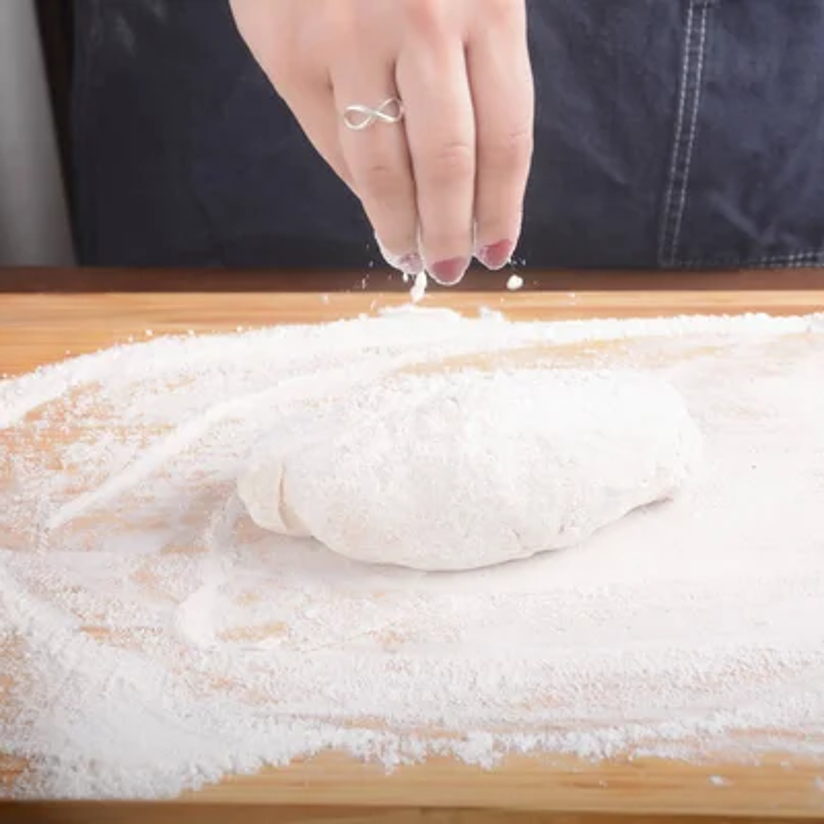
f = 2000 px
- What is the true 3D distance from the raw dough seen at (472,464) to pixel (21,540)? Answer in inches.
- 7.0 inches
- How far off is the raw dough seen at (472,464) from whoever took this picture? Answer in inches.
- 29.6 inches
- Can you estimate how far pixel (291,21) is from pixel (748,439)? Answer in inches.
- 10.0 inches
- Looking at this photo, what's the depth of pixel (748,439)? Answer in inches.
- 32.6 inches
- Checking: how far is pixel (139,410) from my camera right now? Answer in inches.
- 33.9 inches
